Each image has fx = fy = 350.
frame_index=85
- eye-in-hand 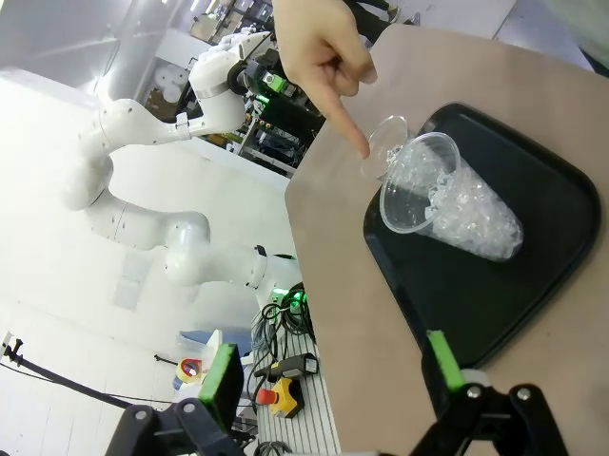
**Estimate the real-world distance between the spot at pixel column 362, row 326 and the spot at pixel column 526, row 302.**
29 centimetres

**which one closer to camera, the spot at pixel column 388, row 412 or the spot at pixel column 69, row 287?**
the spot at pixel column 388, row 412

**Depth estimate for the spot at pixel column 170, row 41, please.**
393 centimetres

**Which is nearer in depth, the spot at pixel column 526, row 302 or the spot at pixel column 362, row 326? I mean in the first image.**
the spot at pixel column 526, row 302

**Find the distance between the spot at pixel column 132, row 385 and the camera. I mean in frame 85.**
157 centimetres

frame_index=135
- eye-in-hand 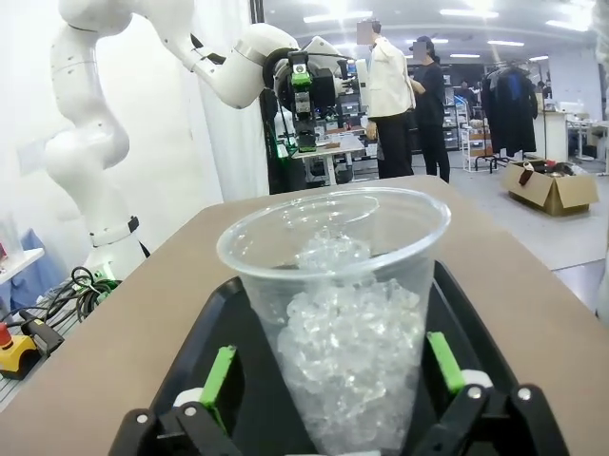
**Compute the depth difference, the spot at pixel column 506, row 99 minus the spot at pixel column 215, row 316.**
288 centimetres

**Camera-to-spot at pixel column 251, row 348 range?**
29 centimetres

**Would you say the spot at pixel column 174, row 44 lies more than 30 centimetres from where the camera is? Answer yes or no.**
yes

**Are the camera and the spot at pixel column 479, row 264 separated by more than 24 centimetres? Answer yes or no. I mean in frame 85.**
yes

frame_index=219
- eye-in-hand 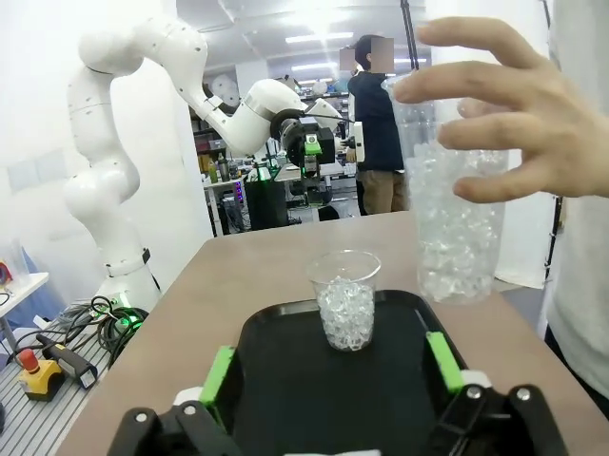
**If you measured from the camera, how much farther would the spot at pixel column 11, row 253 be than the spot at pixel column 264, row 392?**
48 centimetres

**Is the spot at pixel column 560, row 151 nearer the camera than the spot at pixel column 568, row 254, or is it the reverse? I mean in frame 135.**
the spot at pixel column 568, row 254

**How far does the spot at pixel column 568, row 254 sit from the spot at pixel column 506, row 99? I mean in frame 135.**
219 centimetres

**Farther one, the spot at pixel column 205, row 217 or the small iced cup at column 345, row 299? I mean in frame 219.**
the spot at pixel column 205, row 217

